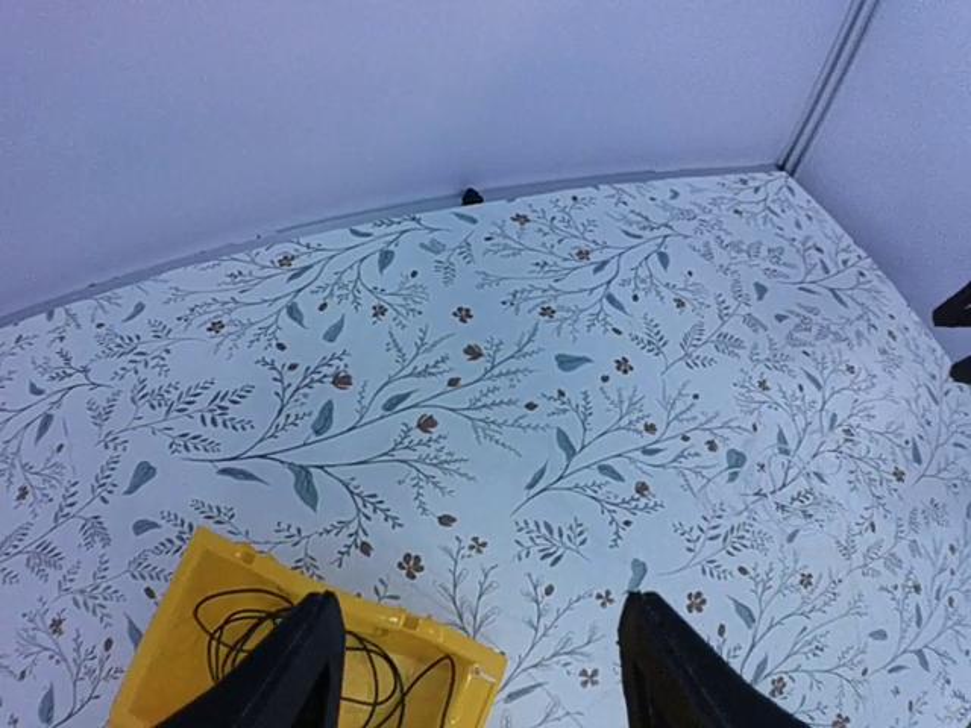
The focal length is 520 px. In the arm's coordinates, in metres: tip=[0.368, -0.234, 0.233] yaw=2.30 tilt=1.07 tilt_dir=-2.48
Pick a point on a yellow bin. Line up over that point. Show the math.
Yellow bin: at (167, 675)
Spot straight below the gripper: (440, 656)
Offset right in the image ≈ -0.141 m
Offset up in the image ≈ -0.031 m
Image right, in the arm's axes = (cos(yaw), sin(yaw)) = (cos(2.30), sin(2.30)) = (-0.666, 0.746)
Image up, in the arm's axes = (-sin(yaw), cos(yaw)) = (-0.746, -0.666)
Move = offset right × image right + offset up × image up = -0.141 × (-0.666, 0.746) + (-0.031) × (-0.746, -0.666) = (0.117, -0.085) m
Goal = tip + move = (0.368, -0.234) + (0.117, -0.085) = (0.485, -0.319) m
Length of the move = √(0.117² + (-0.085)²) = 0.145 m
Lined up to begin with (within 0.02 m)? 0.145 ≥ 0.02, so no
